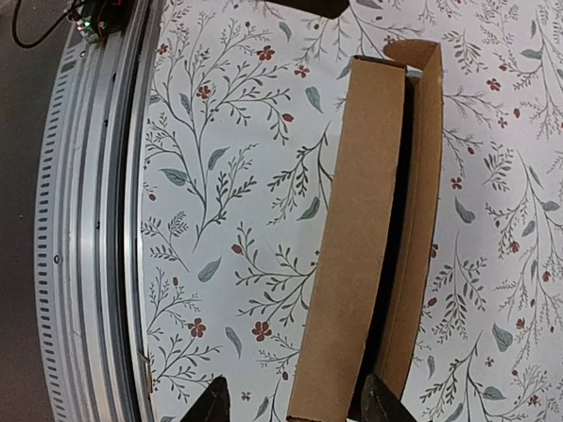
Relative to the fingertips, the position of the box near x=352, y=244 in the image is higher.
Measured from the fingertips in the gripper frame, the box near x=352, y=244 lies 1.1in to the right, 0.6in up and 2.7in forward.
